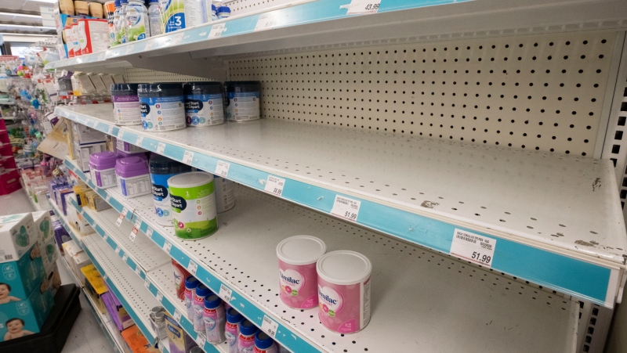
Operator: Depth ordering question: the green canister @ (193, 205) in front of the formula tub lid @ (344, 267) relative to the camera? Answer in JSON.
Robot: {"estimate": false}
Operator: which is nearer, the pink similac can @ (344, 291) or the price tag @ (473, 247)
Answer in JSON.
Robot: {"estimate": "price tag"}
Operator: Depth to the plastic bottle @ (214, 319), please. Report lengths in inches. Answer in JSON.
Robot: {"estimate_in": 46.1}
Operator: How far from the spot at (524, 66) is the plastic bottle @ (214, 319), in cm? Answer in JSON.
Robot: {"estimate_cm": 106.9}
